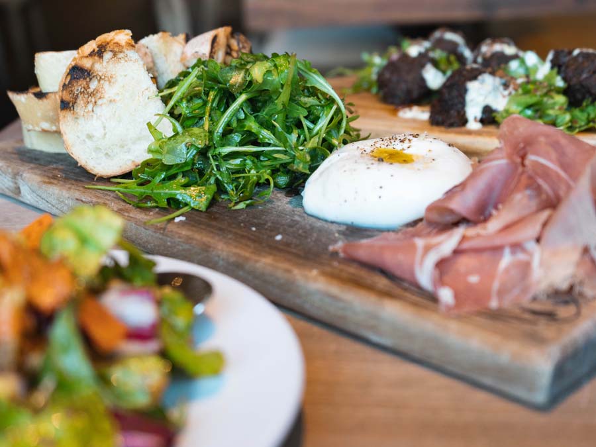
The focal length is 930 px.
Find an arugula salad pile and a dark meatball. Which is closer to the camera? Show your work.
Arugula salad pile: pixel (238, 135), depth ≈ 52.2 cm
Dark meatball: pixel (454, 98), depth ≈ 63.3 cm
Compare the depths: 52.2 < 63.3
Closer to the camera: arugula salad pile
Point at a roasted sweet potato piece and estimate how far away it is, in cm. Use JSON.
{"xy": [100, 325], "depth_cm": 33.2}
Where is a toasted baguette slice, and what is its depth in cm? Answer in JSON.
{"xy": [108, 105], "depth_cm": 53.2}
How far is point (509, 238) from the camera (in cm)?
40.7
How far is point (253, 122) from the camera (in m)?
0.515
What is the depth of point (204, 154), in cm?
52.7
